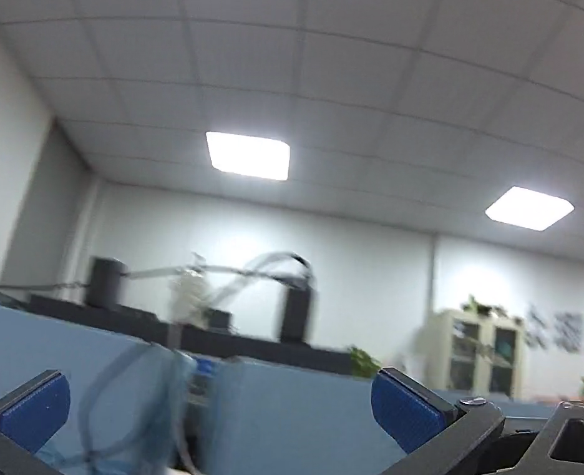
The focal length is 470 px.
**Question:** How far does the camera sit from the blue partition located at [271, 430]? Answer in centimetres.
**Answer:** 43.3

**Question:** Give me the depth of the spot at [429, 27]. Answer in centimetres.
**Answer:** 196.6

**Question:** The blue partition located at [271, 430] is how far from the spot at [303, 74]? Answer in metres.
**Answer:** 2.333

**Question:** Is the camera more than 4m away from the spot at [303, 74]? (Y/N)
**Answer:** N

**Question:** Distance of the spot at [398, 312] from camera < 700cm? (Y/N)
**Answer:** Y

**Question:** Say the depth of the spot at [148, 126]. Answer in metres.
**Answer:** 3.242

